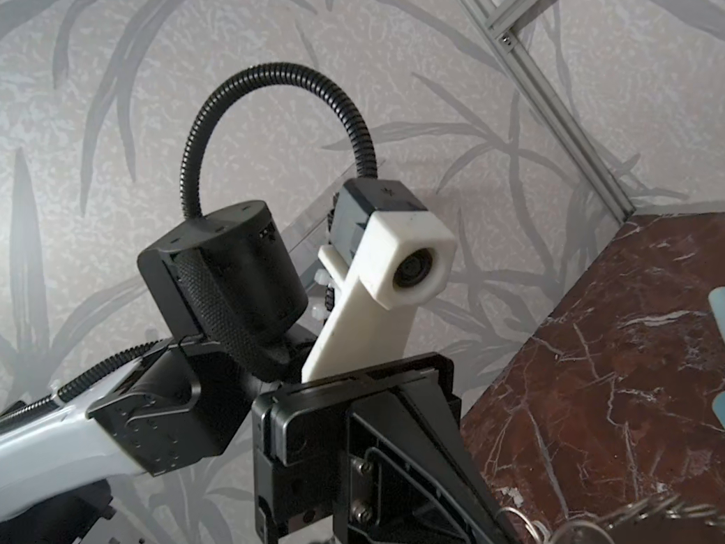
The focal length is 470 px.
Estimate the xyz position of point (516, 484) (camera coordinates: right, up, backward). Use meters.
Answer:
(0.195, -0.252, -0.560)

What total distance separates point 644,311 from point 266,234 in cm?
54.9

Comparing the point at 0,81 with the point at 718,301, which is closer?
the point at 718,301

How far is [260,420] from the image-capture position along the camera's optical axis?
195 millimetres

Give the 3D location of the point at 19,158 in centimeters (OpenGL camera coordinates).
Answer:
(-44.8, 14.1, -72.9)

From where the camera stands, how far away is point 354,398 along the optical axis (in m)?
0.194

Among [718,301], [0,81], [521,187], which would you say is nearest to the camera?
[718,301]

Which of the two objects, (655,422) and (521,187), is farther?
(521,187)

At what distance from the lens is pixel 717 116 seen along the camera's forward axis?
554 millimetres

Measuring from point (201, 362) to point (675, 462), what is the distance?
0.430 meters

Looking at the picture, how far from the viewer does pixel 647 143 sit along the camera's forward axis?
0.693 m

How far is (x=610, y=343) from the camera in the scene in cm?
59.9

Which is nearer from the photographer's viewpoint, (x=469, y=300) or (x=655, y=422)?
(x=655, y=422)

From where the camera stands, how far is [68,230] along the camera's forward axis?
744 millimetres

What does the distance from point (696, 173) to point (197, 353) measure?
2.379 feet

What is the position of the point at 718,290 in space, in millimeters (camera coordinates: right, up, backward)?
(395, -19, -464)

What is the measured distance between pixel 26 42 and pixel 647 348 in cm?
88.9

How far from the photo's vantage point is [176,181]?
2.483 ft

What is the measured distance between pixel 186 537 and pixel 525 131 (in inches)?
33.68

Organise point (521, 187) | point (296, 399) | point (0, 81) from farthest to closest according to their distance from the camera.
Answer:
point (521, 187)
point (0, 81)
point (296, 399)

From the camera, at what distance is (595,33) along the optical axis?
63.1 cm

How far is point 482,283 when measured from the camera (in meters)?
0.836
